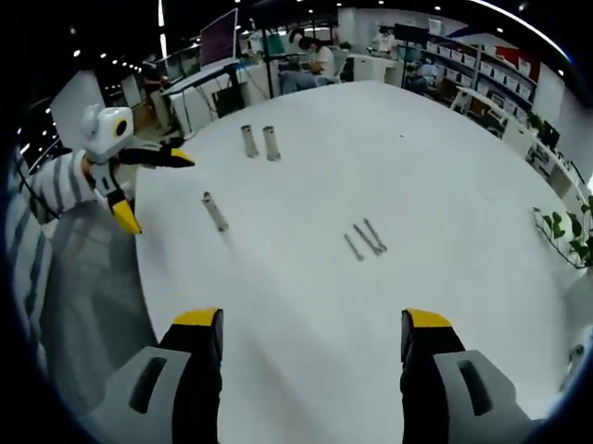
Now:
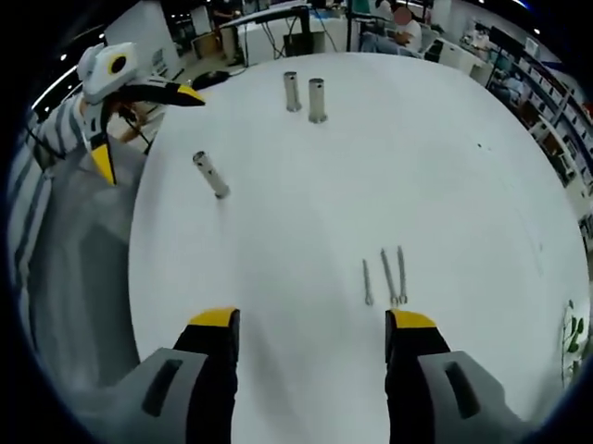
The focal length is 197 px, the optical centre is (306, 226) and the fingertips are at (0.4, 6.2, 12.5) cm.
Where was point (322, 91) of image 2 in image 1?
[274, 135]
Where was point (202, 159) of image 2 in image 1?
[208, 197]
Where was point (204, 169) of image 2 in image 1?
[210, 205]
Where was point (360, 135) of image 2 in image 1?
[310, 160]
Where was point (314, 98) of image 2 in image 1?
[269, 142]
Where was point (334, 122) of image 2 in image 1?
[288, 156]
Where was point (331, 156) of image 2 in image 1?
[294, 180]
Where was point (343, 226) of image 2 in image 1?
[321, 219]
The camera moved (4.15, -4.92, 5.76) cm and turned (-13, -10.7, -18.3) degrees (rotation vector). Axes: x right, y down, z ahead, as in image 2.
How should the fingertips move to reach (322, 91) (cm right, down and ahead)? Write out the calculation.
Match in image 1: (274, 135)
Lens distortion: too large to triangulate
Depth by eye ≈ 20.6 cm
Right of the camera ≈ 2.1 cm
Down from the camera ≈ -17.2 cm
From the fingertips = (right, down, depth) − fingertips = (2.1, -17.2, 20.6) − (0.4, 6.2, 12.5) = (1.7, -23.4, 8.1) cm
Would the fingertips close on that exact spot? no
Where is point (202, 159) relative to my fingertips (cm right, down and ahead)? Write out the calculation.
Match in image 1: (208, 197)
Lens distortion: too large to triangulate
Depth by eye ≈ 15.0 cm
Right of the camera ≈ -9.2 cm
Down from the camera ≈ -5.9 cm
From the fingertips = (right, down, depth) − fingertips = (-9.2, -5.9, 15.0) − (0.4, 6.2, 12.5) = (-9.6, -12.1, 2.5) cm
Would the fingertips close on that exact spot? no
